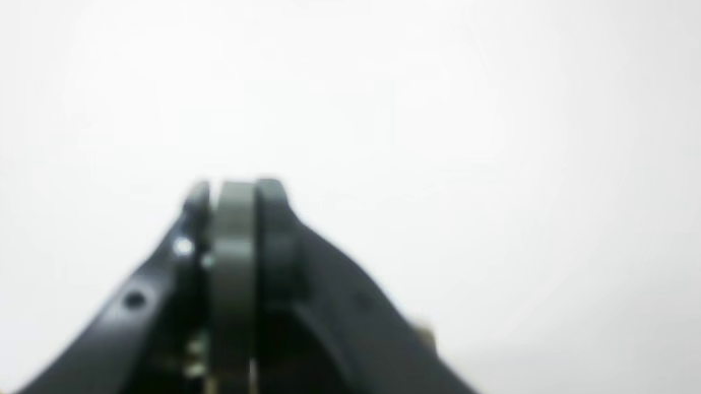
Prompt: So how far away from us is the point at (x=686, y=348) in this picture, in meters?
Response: Depth: 0.148 meters.

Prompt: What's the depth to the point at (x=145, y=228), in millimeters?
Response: The camera is 245 millimeters from the point at (x=145, y=228).

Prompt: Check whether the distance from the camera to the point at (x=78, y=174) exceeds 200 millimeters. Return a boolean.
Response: True

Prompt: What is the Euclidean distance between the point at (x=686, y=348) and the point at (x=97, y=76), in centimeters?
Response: Around 29.7 centimeters, point to point.

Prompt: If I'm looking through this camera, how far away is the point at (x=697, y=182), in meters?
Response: I'd estimate 0.163 meters.

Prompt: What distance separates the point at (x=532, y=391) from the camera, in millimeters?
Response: Maybe 157 millimeters.

